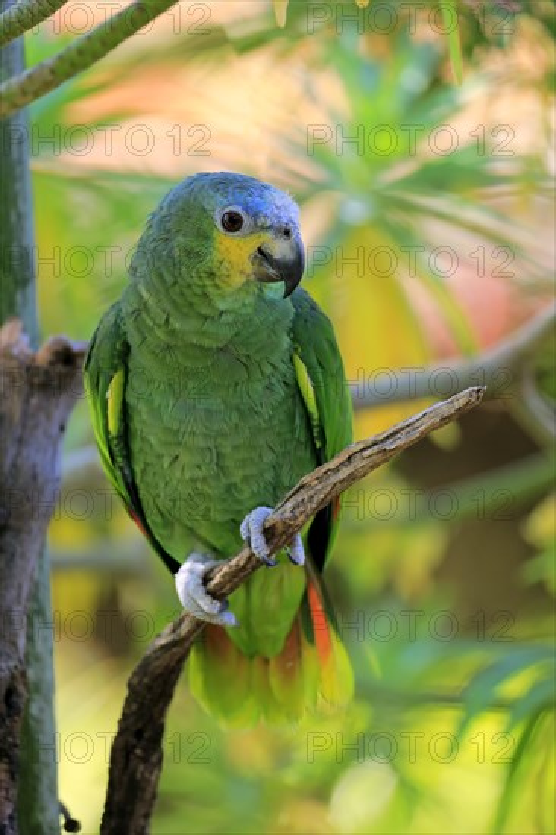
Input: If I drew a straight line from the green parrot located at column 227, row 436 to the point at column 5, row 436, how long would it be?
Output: Roughly 11.6 cm.
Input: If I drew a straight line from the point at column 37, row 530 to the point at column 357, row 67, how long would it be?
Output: Roughly 44.1 cm.
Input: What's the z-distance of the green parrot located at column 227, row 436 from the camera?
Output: Close to 88.2 cm.
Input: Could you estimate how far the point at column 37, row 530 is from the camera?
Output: I'd say 87.3 cm.
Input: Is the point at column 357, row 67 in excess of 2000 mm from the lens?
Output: no
